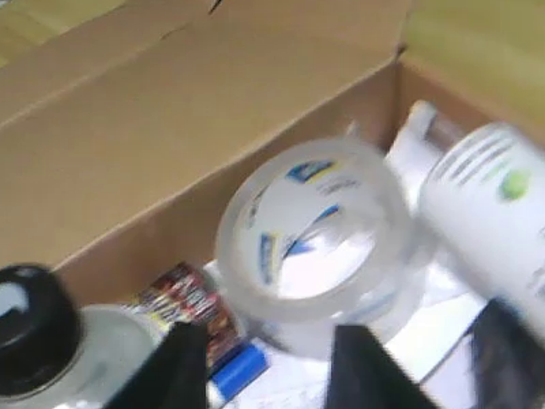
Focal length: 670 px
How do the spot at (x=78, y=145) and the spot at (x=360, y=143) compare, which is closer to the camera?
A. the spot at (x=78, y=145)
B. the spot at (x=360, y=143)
B.

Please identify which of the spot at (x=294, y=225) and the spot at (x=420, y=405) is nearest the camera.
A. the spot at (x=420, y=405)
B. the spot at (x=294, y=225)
A.

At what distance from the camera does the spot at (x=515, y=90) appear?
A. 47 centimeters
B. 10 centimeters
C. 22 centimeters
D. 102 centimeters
A.

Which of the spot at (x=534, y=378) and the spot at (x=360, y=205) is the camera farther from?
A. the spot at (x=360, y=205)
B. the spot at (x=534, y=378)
A.

